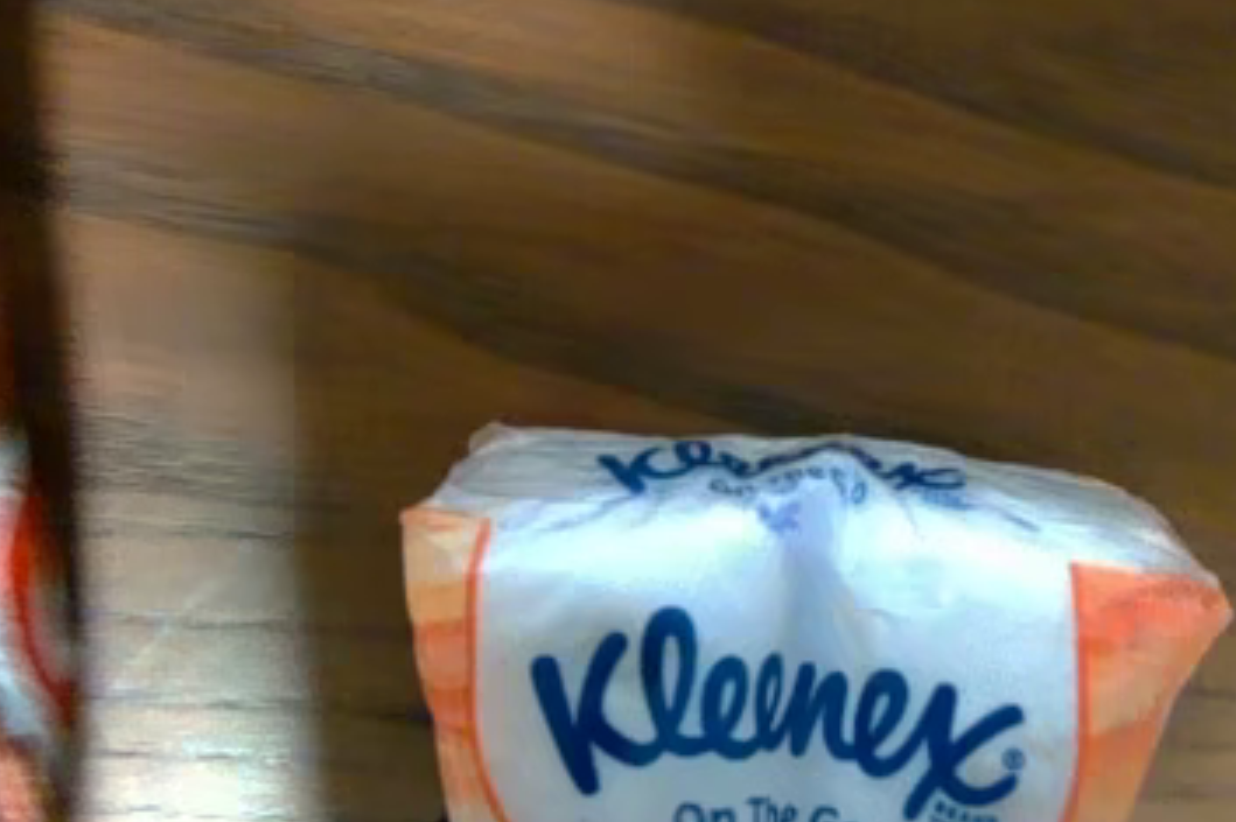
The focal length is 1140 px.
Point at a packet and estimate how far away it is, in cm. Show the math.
Pixel: (807, 659)
Endpoints: (439, 753), (1150, 753)
Size in the image = 1150 - 439 = 711 px
Physical size ~ 4.2 cm
Distance = focal length * physical size / size in the image = 1140 * 4.2 / 711 = 6.7 cm
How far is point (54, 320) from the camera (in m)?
0.089
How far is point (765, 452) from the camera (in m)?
0.074
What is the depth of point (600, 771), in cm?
6.5
